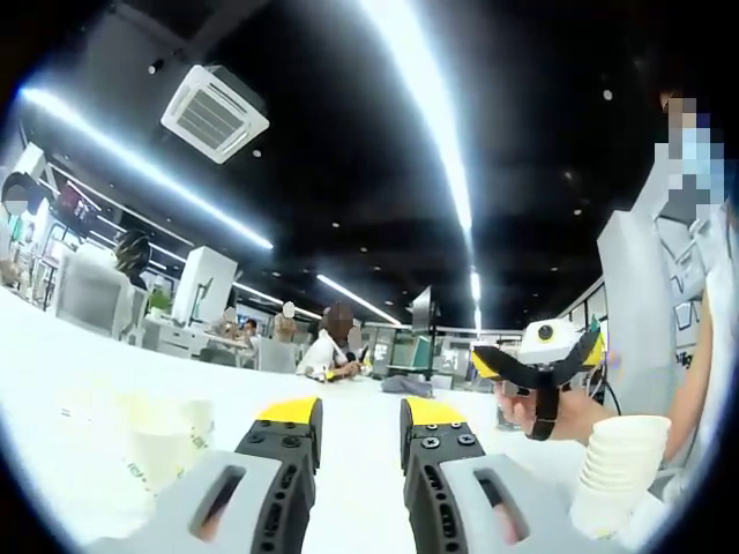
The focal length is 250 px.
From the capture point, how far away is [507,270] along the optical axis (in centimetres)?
366.0

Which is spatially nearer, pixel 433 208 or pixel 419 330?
pixel 419 330

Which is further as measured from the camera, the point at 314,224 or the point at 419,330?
the point at 314,224

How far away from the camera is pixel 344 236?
11.725ft

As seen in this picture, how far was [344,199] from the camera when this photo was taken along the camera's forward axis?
2781mm

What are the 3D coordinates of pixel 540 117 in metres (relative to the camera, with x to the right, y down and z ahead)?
(1.410, -1.391, 1.208)

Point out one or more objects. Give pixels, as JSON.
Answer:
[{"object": "white table", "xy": [358, 508]}, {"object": "single paper cup", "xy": [169, 443]}]

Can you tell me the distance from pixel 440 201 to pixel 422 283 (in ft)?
7.763

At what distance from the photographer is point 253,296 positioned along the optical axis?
586.9cm

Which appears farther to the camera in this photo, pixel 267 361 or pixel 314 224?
pixel 314 224

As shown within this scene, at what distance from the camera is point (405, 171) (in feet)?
7.328

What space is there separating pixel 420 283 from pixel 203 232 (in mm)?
4549

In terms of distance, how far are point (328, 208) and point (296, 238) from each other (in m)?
1.081

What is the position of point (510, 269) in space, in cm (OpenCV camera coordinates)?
(242.7, -33.6, 358.5)

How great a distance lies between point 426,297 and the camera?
1995 millimetres

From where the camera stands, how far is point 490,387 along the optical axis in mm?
4429

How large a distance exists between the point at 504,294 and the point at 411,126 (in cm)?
408.4

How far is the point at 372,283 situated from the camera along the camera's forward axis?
204.39 inches
